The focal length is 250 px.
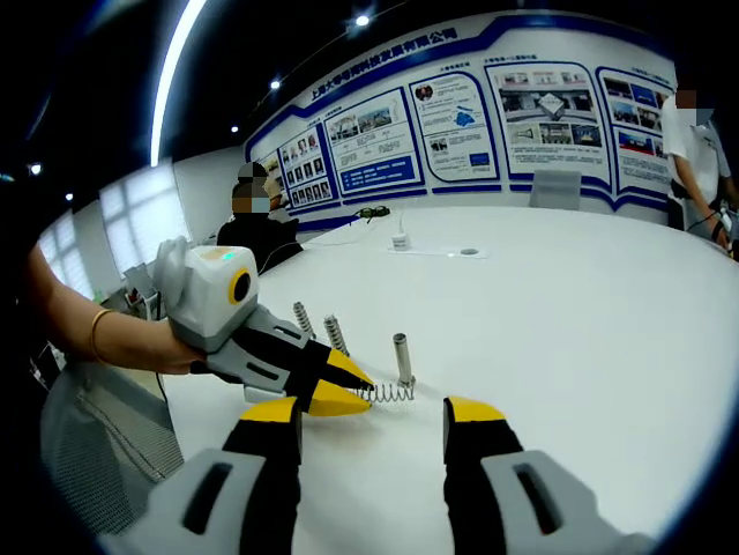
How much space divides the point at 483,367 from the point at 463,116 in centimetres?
222.8

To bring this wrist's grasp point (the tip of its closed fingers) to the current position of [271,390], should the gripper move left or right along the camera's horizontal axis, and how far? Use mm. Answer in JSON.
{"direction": "left", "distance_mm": 76}

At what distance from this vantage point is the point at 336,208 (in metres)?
3.17

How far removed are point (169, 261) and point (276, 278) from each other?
51.9 centimetres

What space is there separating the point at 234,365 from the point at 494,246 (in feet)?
1.75

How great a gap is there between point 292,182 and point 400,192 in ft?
6.37

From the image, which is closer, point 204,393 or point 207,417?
point 207,417

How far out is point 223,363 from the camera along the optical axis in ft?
0.48

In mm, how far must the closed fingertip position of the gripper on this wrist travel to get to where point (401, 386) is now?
106

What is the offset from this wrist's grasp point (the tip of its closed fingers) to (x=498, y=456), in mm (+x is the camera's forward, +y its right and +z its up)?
(-69, 36, 7)

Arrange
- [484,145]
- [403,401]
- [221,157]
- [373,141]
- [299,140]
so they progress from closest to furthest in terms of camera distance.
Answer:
[403,401] → [484,145] → [373,141] → [299,140] → [221,157]

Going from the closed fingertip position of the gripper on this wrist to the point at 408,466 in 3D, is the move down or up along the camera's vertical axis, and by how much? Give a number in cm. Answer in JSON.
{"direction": "down", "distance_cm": 7.3}

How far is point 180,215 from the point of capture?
3.26m

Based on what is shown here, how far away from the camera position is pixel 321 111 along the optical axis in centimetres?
246.6

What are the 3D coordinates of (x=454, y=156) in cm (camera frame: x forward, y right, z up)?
(191.5, 73.9, 118.3)

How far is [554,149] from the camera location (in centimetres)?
131.3

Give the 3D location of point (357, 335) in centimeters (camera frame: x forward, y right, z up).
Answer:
(31.6, -2.2, -6.6)

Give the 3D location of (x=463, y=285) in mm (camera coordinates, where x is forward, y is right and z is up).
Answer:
(376, 146, 1)

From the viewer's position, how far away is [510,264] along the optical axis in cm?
40.6

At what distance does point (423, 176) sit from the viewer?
221.5cm

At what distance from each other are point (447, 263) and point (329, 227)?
3179mm

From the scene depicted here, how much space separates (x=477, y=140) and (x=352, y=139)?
1.43m

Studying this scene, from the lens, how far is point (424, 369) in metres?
0.24

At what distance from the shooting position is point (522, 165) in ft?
5.17

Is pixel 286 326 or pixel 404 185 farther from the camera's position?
pixel 404 185

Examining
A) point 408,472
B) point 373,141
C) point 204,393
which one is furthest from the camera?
point 373,141
